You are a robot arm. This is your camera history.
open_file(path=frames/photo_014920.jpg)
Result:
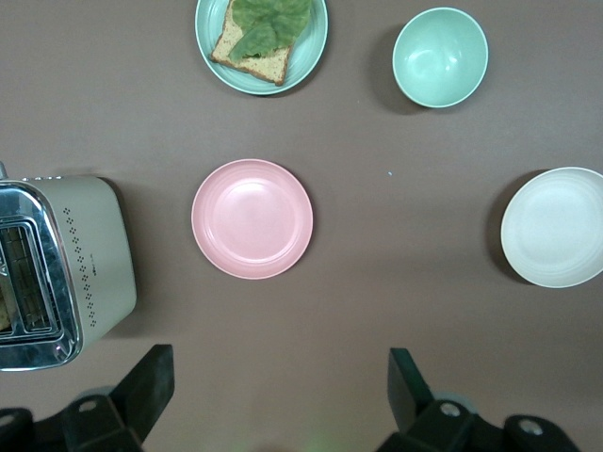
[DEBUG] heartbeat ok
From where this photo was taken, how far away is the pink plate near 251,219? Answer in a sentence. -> That's 61.6 centimetres.
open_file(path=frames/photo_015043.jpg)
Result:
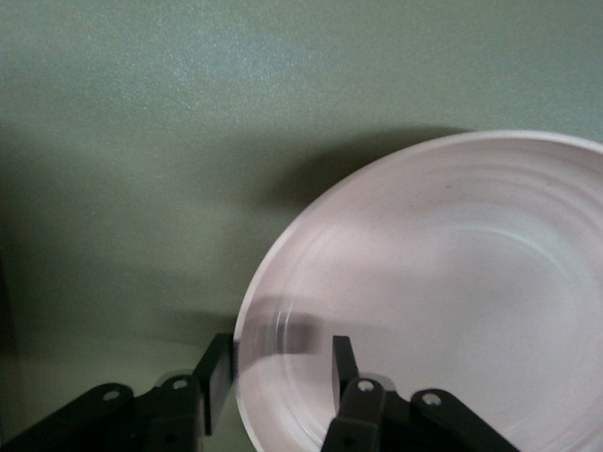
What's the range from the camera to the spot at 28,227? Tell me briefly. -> Roughly 16.3 centimetres from the viewpoint.
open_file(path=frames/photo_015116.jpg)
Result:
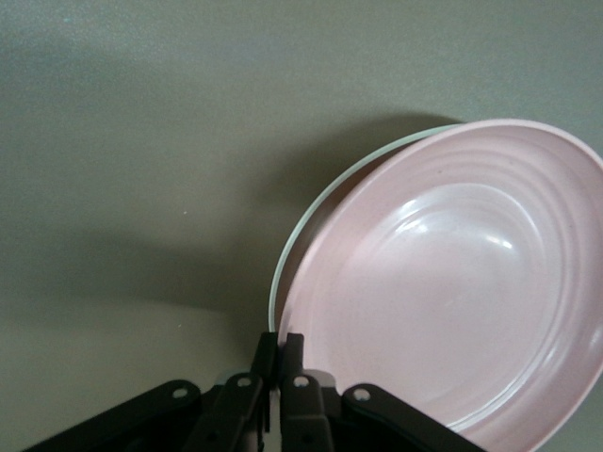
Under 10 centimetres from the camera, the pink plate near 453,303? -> no
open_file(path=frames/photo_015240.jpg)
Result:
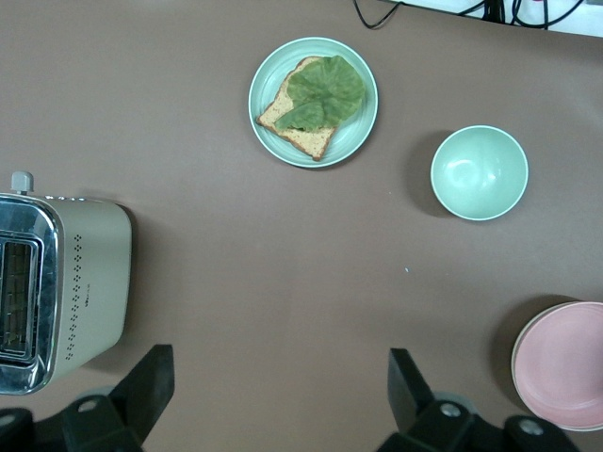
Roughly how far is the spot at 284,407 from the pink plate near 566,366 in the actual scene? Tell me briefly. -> ~44.4 centimetres
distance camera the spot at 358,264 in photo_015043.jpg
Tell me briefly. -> Depth: 15.5 centimetres.
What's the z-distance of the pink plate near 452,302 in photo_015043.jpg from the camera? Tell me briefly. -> 16.1 centimetres or so.
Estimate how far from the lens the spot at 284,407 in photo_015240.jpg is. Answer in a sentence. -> Its depth is about 60.4 centimetres.
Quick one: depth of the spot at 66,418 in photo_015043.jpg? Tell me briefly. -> 10.1 centimetres.
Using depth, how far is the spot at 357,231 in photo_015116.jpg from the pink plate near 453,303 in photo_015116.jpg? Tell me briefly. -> Estimated: 7.6 centimetres.
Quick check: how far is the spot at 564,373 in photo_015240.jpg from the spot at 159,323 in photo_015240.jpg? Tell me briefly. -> 64.7 centimetres
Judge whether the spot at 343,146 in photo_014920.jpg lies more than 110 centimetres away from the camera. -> no
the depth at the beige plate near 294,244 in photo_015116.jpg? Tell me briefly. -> Around 19.8 centimetres.
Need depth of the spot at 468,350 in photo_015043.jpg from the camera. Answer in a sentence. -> It's about 16.9 centimetres away.
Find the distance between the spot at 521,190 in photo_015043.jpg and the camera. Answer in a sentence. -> The depth is 14.4 centimetres.
